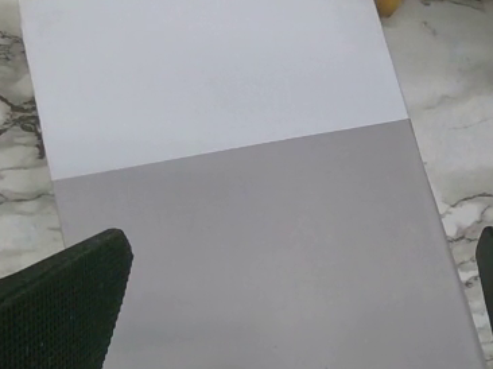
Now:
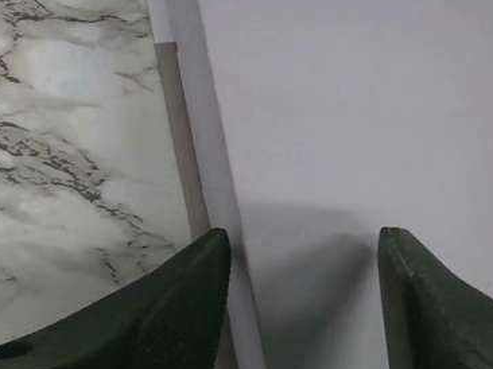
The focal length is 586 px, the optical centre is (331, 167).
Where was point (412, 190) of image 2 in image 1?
[224, 284]
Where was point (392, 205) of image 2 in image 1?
[208, 296]
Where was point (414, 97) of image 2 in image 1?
[223, 223]
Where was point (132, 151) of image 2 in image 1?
hidden
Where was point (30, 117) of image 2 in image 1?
out of view
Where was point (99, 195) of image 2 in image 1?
hidden
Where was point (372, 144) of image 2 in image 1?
[191, 258]
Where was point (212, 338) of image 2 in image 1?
on the gripper
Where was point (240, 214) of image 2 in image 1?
hidden
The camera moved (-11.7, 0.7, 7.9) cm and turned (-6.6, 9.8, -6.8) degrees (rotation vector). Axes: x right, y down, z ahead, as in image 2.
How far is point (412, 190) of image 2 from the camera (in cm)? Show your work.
Match in image 1: (224, 284)
Lens distortion: small
Without the rotation = (224, 284) rotated by (6.6, -9.8, 6.8) degrees = (109, 199)
Parallax in x = 109 - 412 = -303 px
Pixels from centre = 109 - 331 = -222 px
Depth = (focal length * move right - pixels from centre * move ahead) / parallax = (586 * (-11.7) - (-222) * 7.9) / (-303) = (-6856.2 - (-1753.8)) / (-303) = -5102.4 / (-303) = 16.8 cm
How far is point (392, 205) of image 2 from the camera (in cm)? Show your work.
Match in image 1: (208, 296)
Lens distortion: small
Without the rotation = (208, 296) rotated by (6.6, -9.8, 6.8) degrees = (90, 210)
Parallax in x = 90 - 392 = -302 px
Pixels from centre = 90 - 331 = -241 px
Depth = (focal length * move right - pixels from centre * move ahead) / parallax = (586 * (-11.7) - (-241) * 7.9) / (-302) = (-6856.2 - (-1903.9)) / (-302) = -4952.3 / (-302) = 16.4 cm
